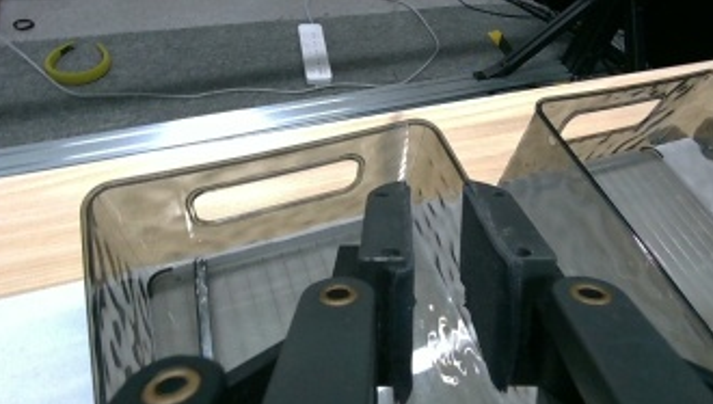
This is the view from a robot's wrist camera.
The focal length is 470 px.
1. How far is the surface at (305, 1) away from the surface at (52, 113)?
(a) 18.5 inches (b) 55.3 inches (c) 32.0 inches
(c) 32.0 inches
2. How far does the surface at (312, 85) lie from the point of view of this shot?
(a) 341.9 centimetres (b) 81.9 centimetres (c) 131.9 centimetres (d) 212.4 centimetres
(c) 131.9 centimetres
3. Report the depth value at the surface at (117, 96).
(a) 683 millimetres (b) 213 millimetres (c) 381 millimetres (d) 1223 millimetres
(d) 1223 millimetres
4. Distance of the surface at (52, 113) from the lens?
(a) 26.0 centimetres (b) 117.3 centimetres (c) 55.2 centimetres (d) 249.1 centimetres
(b) 117.3 centimetres
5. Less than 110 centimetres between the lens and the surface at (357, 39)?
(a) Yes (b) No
(b) No
